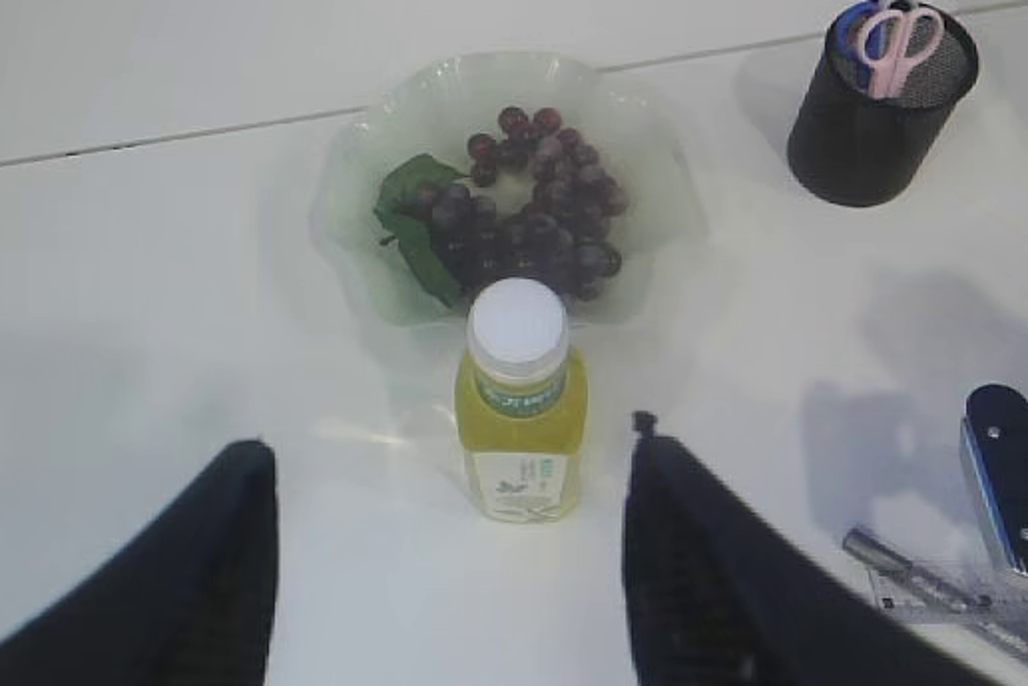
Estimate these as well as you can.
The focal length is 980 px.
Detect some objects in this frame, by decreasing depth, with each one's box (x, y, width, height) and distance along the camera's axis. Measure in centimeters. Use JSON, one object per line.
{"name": "clear glass bowl", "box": [313, 52, 392, 275], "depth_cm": 65.6}
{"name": "black mesh pen holder", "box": [787, 12, 193, 195], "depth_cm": 58.8}
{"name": "pink scissors", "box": [855, 6, 89, 94], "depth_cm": 57.7}
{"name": "purple grape bunch", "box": [414, 106, 216, 195], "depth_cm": 56.3}
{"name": "yellow bottle", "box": [454, 279, 134, 243], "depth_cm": 40.8}

